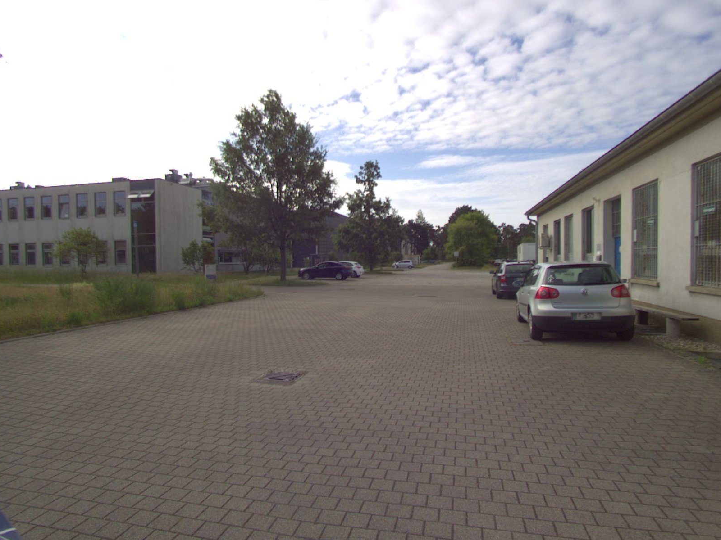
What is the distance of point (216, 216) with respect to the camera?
89.8 ft

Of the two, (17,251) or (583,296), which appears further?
(17,251)

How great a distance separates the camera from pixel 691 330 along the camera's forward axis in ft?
29.9

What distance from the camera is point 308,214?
26.0m

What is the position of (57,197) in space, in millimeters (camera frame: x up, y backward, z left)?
(6092, -36845, 26104)

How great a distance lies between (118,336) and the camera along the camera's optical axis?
8.93m

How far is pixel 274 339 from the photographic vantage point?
9062 millimetres

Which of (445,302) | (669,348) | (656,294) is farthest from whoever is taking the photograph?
(445,302)

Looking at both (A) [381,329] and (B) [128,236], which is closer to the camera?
(A) [381,329]

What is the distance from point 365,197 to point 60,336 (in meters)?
46.4

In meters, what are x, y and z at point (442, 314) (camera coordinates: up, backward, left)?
(-1.20, -12.64, -2.25)

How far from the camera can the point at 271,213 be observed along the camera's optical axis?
2698cm

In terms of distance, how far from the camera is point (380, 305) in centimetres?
1513

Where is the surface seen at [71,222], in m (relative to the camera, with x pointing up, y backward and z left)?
(3.90, -36.55, 24.66)

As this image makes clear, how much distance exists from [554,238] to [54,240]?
1522 inches

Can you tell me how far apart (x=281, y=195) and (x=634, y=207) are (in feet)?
63.1

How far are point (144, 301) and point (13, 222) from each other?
3621 centimetres

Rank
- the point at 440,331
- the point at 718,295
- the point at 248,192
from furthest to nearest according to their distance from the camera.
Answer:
the point at 248,192 → the point at 440,331 → the point at 718,295

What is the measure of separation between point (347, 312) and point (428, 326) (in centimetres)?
327

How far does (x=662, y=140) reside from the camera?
407 inches

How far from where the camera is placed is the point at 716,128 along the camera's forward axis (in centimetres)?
818

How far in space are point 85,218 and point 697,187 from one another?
40.2 meters

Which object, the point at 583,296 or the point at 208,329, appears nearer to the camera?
the point at 583,296
